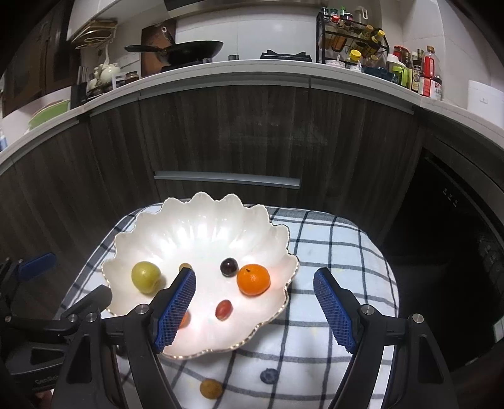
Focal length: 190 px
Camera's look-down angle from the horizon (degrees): 35 degrees
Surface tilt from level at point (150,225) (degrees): 55 degrees
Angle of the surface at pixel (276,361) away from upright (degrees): 90 degrees
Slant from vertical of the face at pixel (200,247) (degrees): 86 degrees
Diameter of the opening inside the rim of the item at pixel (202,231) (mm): 269 mm
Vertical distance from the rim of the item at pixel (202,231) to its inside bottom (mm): 60 mm
